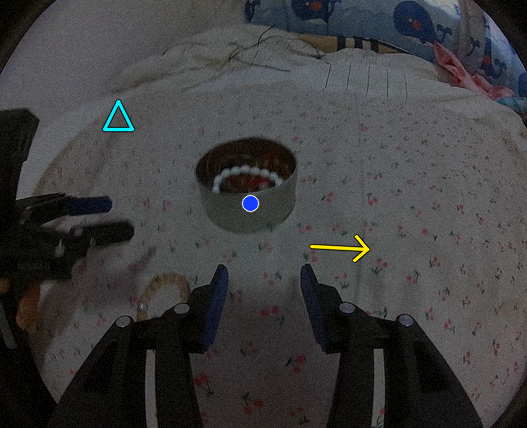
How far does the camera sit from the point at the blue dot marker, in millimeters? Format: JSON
{"estimate_mm": 162}

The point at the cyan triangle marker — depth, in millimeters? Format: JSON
{"estimate_mm": 346}

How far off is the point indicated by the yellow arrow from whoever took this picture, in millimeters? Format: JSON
{"estimate_mm": 149}

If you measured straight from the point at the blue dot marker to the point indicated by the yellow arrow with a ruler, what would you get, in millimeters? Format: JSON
{"estimate_mm": 103}

